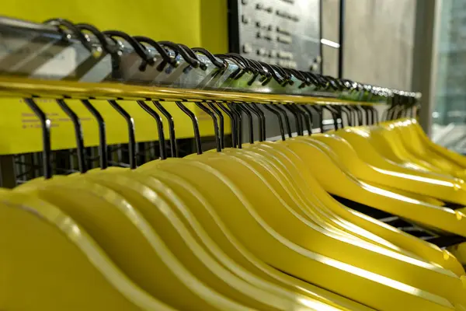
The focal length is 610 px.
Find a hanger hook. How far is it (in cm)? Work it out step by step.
Position in the image: (44, 137)
Opposite edges: (33, 99), (51, 176)
Size in the image = √((51 − 33)² + (176 − 99)²) = 79 px
Actual size ≈ 5.5 cm
Distance = focal length × actual size ÷ size in the image = 610 × 5.5 ÷ 79 = 42.5 cm
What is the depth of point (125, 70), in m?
0.433
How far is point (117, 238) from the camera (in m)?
0.413
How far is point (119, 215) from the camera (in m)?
0.410
